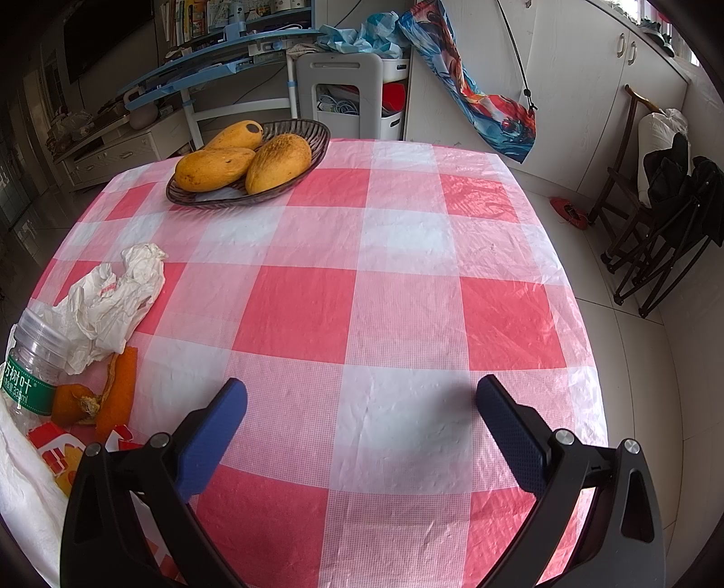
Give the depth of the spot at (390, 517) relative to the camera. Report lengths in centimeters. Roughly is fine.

8 centimeters.

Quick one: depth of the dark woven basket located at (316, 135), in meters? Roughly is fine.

0.21 meters.

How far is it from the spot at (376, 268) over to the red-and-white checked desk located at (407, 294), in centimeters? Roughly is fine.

2 centimeters.

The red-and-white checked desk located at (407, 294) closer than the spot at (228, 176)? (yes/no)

Yes.

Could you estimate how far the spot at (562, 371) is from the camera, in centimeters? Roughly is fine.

11 centimeters.

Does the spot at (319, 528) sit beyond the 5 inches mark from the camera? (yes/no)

No.

